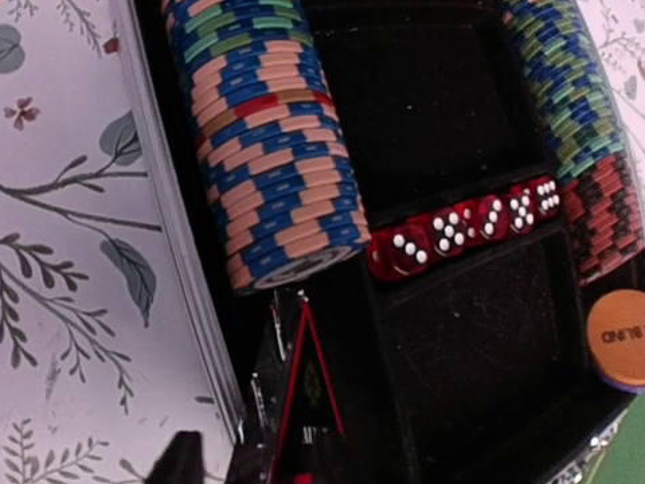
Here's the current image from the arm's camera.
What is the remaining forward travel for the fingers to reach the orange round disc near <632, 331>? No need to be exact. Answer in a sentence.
Ignoring sideways offset, the orange round disc near <632, 331> is ahead of the fingertips along the approach axis by 5 cm.
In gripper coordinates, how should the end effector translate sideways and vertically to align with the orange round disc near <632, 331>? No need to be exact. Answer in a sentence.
The alignment correction needed for the orange round disc near <632, 331> in the end effector's frame is 16 cm right and 2 cm down.
